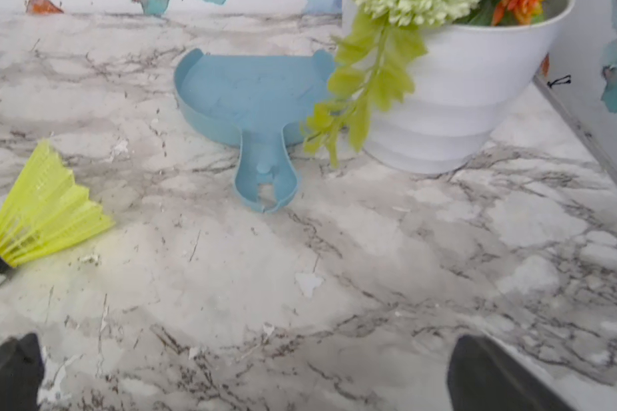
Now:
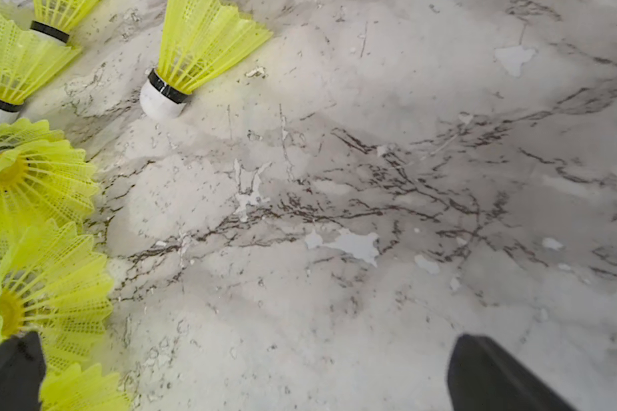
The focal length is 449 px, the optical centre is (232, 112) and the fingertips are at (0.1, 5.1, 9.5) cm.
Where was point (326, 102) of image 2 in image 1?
[151, 297]
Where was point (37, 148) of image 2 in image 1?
out of view
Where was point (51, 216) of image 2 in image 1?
out of view
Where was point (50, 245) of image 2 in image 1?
out of view
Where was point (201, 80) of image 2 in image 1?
[31, 254]
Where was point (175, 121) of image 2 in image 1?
out of view
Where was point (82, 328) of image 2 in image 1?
out of view
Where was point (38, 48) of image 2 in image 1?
out of view
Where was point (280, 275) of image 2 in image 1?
out of view
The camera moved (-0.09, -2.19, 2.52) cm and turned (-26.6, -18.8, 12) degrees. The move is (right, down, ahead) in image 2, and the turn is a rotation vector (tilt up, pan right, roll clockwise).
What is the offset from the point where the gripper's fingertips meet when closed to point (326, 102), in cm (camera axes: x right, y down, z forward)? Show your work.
Same point in image 1: (151, 297)
Lens distortion: small, but non-square pixels can throw off triangulation
Depth: about 23.2 cm
Right of the camera = (x - centre x) * depth / focal length = (326 - 232) * 23.2 / 449 = 4.9 cm
Down from the camera = (y - centre y) * depth / focal length = (102 - 112) * 23.2 / 449 = -0.5 cm
From the fingertips = (right, down, depth) - fingertips = (4.9, -0.5, 23.2) - (0.1, 5.1, 9.5) = (4.8, -5.6, 13.7) cm
Is that point where the fingertips would close? no
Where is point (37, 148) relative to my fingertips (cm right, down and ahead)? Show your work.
Same point in image 1: out of view, so can't triangulate
Depth: about 24.5 cm
Right of the camera: about -10.7 cm
Down from the camera: about 1.8 cm
From the fingertips = (right, down, depth) - fingertips = (-10.7, 1.8, 24.5) - (0.1, 5.1, 9.5) = (-10.8, -3.3, 15.0) cm
Is that point where the fingertips would close? no
